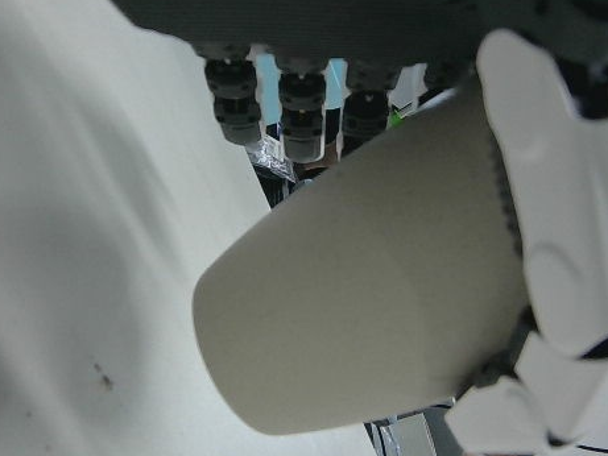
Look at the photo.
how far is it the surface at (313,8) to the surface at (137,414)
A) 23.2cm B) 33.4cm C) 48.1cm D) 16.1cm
D
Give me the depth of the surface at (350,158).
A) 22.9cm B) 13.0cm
B
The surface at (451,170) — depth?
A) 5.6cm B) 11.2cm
B
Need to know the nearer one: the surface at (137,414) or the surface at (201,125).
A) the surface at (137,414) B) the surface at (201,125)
A
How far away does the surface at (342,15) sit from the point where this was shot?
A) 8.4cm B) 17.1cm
A
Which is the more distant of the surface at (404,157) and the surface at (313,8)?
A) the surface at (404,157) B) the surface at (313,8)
A
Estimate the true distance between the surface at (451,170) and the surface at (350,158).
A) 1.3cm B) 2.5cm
B
